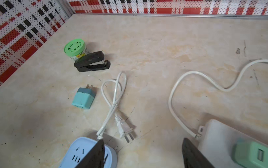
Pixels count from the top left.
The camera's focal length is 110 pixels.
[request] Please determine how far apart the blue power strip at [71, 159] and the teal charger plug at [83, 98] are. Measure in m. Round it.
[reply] 0.12 m
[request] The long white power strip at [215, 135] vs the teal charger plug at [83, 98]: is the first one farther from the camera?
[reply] no
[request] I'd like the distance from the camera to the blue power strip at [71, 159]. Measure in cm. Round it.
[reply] 22 cm
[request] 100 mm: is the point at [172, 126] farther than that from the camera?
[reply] yes
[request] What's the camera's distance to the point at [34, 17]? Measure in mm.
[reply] 536 mm
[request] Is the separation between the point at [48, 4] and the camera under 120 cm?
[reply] yes
